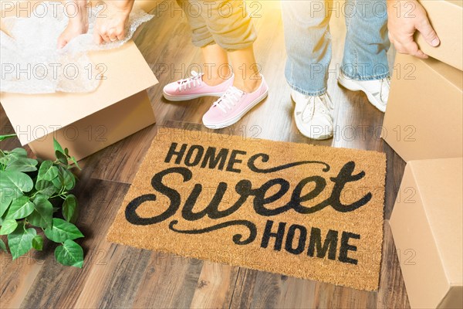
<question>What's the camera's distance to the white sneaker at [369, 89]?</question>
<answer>approx. 2.164 m</answer>
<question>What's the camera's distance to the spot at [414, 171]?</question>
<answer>approx. 1.672 m</answer>
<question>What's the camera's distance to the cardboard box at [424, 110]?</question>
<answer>approx. 1.828 m</answer>
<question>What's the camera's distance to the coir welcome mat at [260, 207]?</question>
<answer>approx. 1.922 m</answer>
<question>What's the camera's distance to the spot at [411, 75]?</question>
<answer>approx. 1.819 m</answer>
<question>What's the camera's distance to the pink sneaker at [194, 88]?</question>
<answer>approx. 2.285 m</answer>
